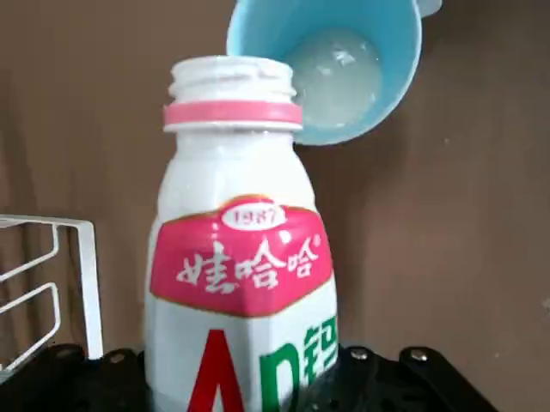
> Compute the depth of the little pale liquid near 331,72 in camera coordinates.
19.9 cm
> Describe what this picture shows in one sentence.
An open white bottle with a pink label and Chinese writing is held by a black gripper above a brown surface, near a light blue cup with some pale liquid in it and part of a white rack.
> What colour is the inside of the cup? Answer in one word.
Blue
> i need the depth for pixel 166,321
8.0 cm
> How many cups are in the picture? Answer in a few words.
One cup
